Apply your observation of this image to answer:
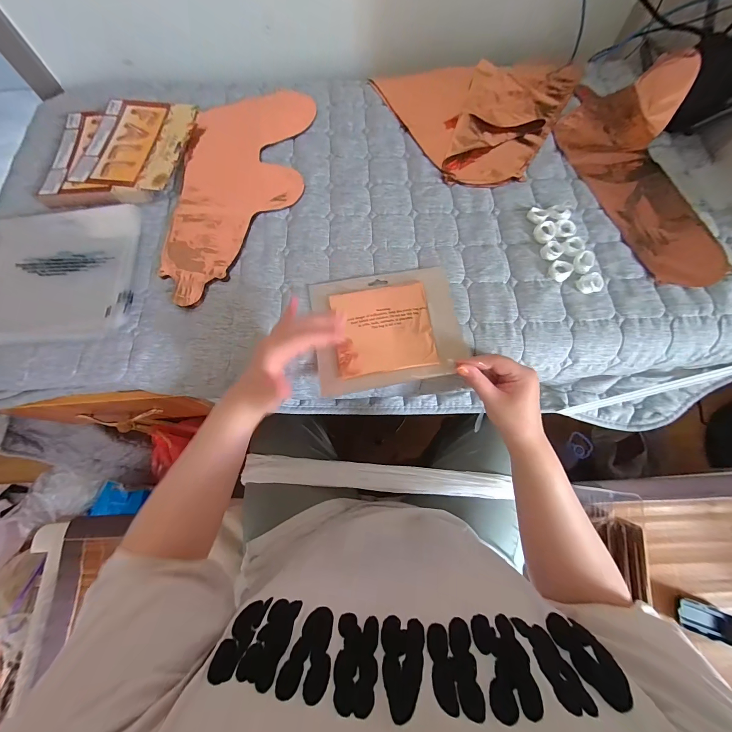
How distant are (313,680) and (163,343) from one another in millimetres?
399

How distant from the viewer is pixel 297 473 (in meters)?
0.57

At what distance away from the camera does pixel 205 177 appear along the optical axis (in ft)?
1.94

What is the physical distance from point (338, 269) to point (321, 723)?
450mm

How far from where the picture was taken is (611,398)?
55.0 centimetres

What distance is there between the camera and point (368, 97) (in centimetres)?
57.1

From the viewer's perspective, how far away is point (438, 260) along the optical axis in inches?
17.96

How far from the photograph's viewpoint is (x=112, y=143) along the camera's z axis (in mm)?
524

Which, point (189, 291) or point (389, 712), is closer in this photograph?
point (389, 712)

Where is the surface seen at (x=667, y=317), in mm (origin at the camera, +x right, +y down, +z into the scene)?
(399, -64, 411)

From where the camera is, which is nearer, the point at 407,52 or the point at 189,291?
the point at 189,291

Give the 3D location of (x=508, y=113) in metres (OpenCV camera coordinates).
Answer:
(0.245, -0.433, 0.533)

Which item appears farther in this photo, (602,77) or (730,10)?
(602,77)

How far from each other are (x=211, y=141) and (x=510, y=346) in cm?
62.9

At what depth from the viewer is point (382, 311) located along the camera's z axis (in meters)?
0.42

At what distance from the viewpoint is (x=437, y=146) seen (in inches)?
20.55

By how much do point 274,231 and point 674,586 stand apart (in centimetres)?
95.9

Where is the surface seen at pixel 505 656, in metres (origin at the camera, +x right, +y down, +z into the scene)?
(0.099, 0.206, 0.220)

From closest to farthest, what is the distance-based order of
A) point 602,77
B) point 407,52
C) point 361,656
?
point 361,656 → point 602,77 → point 407,52

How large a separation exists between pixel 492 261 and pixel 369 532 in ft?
1.39

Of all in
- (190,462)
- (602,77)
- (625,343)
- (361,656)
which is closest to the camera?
(361,656)

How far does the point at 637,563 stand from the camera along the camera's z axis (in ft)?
1.63

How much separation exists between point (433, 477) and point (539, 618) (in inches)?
11.31
